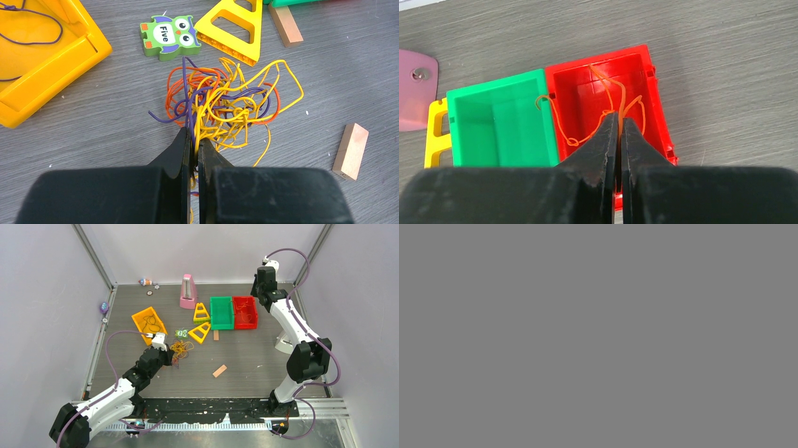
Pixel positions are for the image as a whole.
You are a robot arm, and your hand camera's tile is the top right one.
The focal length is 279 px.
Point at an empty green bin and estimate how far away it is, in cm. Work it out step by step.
Position in the image: (478, 128)
Edges: (449, 130), (552, 116)
Size in pixels = √((552 - 449)² + (130 - 116)²) = 104 px
Physical size ≈ 12.0 cm
Distance = focal length · physical size / size in pixels = 279 · 12.0 / 104 = 32.2 cm
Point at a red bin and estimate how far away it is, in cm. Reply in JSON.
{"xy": [660, 106], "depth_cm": 30.0}
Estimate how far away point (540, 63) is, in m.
0.40
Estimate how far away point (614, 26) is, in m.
0.40
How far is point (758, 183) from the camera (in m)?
0.03
